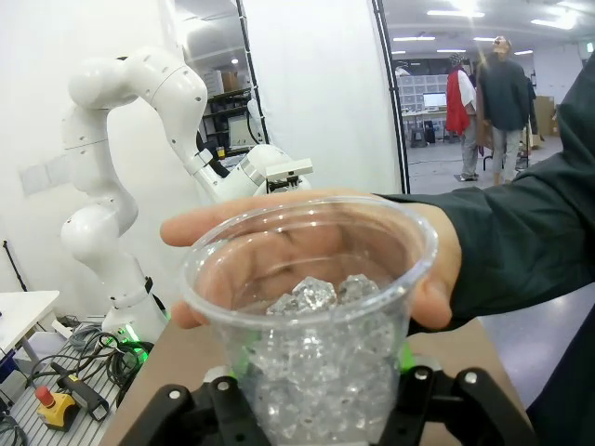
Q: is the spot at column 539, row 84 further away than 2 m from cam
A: yes
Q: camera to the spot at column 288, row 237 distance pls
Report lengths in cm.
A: about 13.5 cm
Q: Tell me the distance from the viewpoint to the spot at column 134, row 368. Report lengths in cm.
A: about 67.3 cm
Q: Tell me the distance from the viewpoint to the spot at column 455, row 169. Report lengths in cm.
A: about 446.6 cm
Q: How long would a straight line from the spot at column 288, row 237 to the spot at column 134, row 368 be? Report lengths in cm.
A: about 73.3 cm
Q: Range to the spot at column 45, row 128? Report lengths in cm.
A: about 160.7 cm
